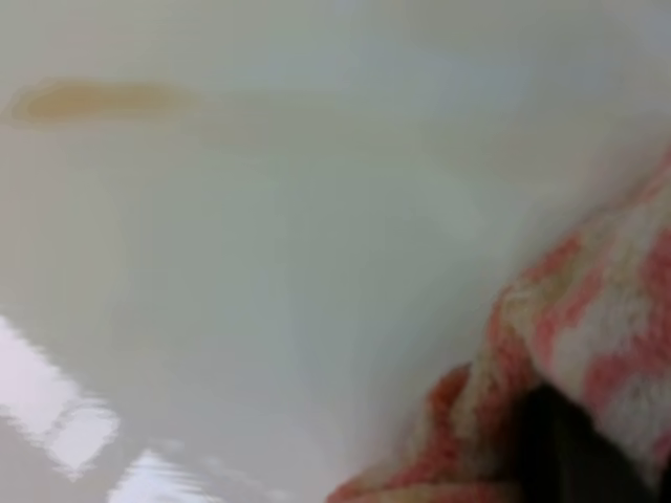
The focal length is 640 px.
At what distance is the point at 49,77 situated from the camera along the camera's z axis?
12.9cm

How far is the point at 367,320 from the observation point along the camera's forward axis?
13.4 cm

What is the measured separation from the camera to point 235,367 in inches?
5.53

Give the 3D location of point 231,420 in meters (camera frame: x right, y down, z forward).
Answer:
(-0.021, 0.034, 0.144)

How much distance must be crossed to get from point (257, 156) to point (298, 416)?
0.06 m

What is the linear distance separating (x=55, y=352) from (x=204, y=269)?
0.04m

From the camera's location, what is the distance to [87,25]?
12.5cm

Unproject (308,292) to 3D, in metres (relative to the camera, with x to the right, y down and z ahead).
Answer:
(-0.003, 0.005, 0.134)

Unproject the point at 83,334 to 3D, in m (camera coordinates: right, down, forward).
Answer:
(-0.054, 0.014, 0.143)

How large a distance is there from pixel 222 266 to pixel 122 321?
27 millimetres

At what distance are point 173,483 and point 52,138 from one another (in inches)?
3.20

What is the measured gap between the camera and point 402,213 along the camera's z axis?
12.7 cm

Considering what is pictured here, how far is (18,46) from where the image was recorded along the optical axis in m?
0.13

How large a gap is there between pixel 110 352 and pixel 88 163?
0.137 ft

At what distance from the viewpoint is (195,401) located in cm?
14.4

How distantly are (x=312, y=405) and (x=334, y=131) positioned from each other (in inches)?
2.33

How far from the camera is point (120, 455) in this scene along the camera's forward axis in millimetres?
150

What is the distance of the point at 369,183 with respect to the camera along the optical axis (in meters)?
0.13
